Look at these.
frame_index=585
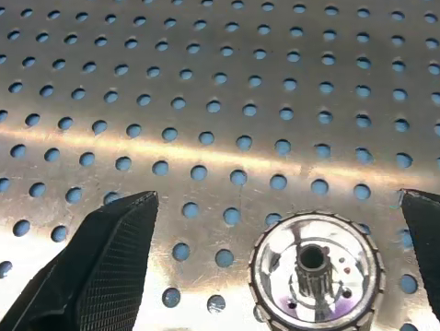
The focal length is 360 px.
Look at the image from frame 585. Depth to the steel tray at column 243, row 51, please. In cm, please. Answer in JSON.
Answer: {"answer_cm": 21.4}
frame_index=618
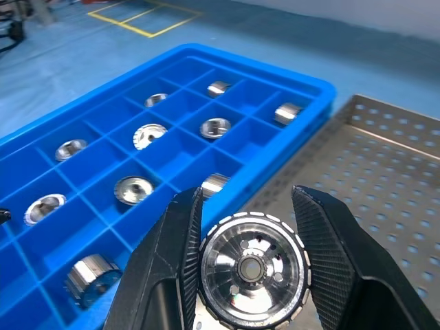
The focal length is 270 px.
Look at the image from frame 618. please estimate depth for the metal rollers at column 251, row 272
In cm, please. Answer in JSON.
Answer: {"answer_cm": 8.4}
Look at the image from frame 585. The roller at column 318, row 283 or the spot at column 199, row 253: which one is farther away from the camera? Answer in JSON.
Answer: {"answer": "spot at column 199, row 253"}
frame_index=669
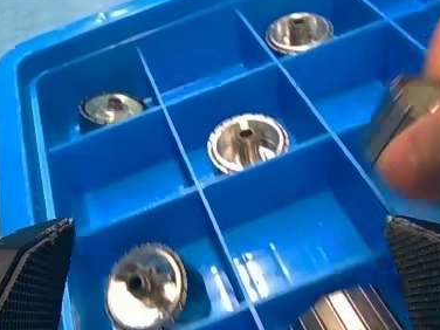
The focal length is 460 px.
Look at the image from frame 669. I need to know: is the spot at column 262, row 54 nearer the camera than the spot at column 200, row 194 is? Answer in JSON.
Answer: {"answer": false}
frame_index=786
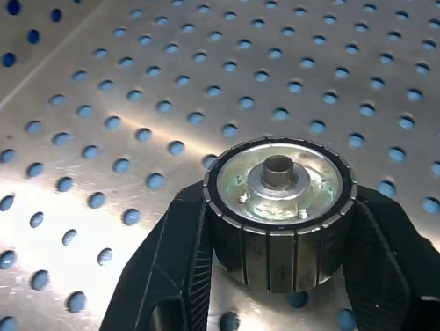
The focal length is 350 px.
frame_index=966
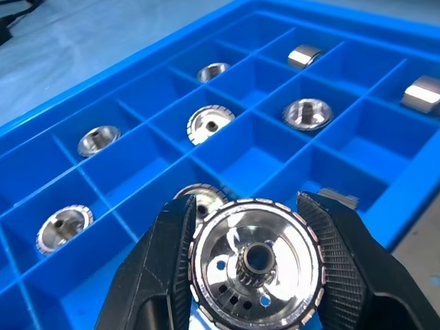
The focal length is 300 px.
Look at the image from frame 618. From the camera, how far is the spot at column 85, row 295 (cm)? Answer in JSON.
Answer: {"answer_cm": 18.4}
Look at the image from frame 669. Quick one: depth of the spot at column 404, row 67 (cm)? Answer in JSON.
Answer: {"answer_cm": 21.2}
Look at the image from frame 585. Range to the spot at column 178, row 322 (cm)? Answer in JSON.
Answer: {"answer_cm": 15.6}
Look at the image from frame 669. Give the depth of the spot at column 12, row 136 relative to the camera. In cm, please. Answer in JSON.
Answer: {"answer_cm": 18.2}
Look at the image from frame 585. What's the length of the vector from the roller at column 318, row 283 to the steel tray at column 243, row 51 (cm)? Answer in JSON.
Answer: {"answer_cm": 14.2}
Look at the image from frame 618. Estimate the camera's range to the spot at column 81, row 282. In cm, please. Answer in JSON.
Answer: {"answer_cm": 18.6}
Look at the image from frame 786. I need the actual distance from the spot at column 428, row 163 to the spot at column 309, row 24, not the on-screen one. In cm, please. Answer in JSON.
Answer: {"answer_cm": 9.2}
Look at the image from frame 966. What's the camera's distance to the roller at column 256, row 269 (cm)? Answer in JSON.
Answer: {"answer_cm": 8.1}
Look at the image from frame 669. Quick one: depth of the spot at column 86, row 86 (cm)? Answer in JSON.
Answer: {"answer_cm": 22.8}
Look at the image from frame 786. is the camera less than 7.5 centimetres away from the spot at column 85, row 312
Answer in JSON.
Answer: {"answer": false}
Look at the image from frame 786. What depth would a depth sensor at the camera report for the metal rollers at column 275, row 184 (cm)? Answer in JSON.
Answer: {"answer_cm": 8.3}
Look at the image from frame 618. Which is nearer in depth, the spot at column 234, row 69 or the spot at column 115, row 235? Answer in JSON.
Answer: {"answer": "spot at column 115, row 235"}
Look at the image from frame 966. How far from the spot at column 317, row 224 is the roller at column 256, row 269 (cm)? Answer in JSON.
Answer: {"answer_cm": 2.4}
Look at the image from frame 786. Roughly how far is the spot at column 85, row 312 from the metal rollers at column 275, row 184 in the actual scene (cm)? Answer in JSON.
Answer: {"answer_cm": 7.9}
